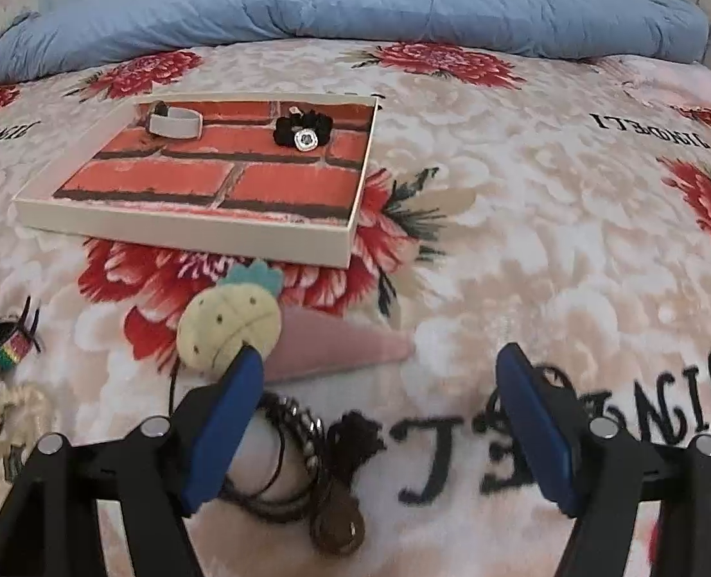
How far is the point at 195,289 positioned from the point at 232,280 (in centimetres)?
4.4

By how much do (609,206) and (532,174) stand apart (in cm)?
8.5

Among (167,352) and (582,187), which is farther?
(582,187)

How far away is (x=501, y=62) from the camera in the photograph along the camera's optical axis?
24.97 inches

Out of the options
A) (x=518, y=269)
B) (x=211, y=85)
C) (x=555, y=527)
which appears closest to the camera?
(x=555, y=527)

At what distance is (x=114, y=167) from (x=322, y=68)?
1.201 ft

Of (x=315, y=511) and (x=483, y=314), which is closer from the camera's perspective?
(x=315, y=511)

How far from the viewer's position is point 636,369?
20.5cm

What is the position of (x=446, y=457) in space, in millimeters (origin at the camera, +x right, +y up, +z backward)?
(44, -86, -183)

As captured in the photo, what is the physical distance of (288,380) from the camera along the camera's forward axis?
0.215 metres

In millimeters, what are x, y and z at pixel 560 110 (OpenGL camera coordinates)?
(298, 253, -477)

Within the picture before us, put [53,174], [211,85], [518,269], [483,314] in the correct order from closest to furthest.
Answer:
1. [483,314]
2. [518,269]
3. [53,174]
4. [211,85]

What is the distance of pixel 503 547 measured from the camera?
0.146 m

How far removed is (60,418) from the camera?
7.13 inches

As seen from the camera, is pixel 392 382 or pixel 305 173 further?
pixel 305 173

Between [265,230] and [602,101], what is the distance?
62.9 cm

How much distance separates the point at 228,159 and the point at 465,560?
1.233 ft

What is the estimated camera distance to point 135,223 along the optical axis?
0.259m

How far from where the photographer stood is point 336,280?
0.271 meters

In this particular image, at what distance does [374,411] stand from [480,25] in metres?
0.784

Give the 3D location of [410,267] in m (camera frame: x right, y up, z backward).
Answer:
(0.038, 0.015, -0.278)

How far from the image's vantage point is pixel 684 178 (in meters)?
0.373

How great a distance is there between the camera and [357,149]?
378 millimetres
